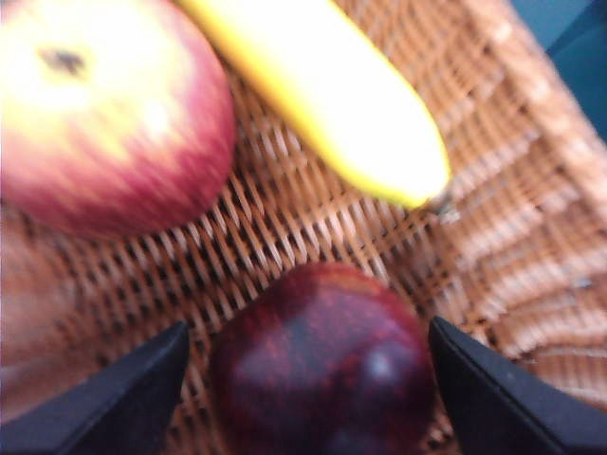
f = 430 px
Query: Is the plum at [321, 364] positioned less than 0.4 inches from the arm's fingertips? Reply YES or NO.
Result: NO
